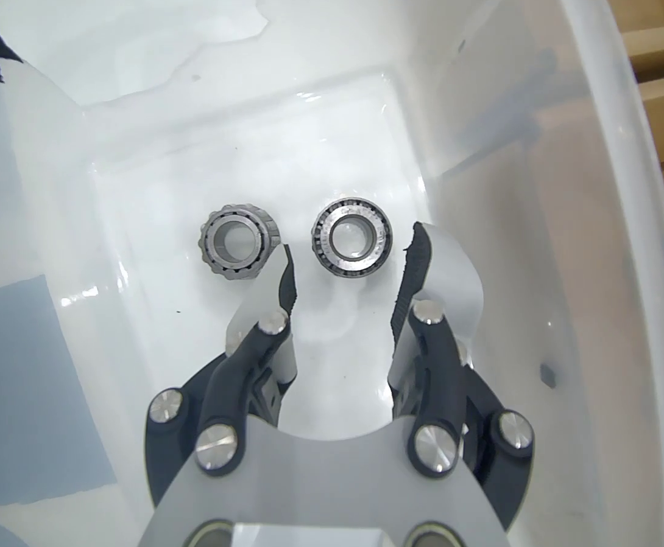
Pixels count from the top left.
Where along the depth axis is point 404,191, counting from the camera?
The camera is 15.0 centimetres from point 404,191.
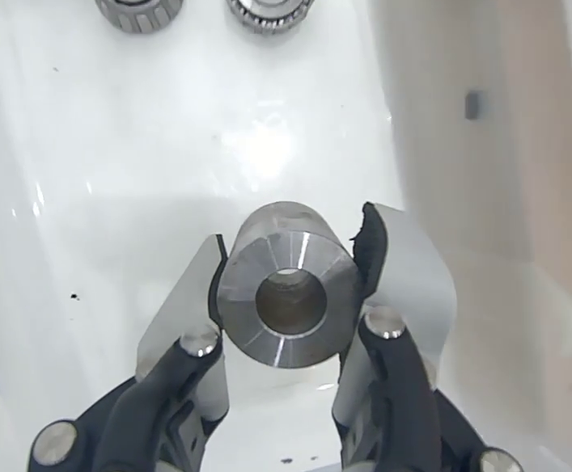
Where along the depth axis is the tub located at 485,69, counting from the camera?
The camera is 12.3 centimetres from the tub located at 485,69.
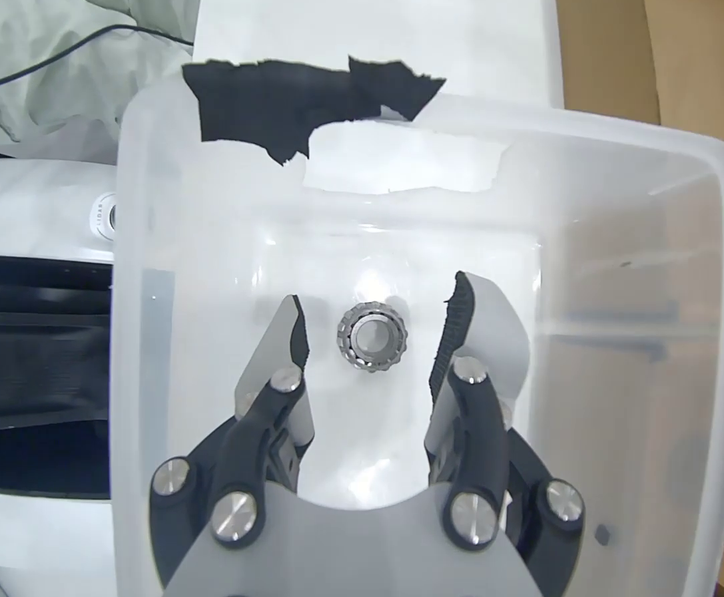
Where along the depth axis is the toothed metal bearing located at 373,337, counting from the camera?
The camera is 17.4 centimetres from the toothed metal bearing located at 373,337.
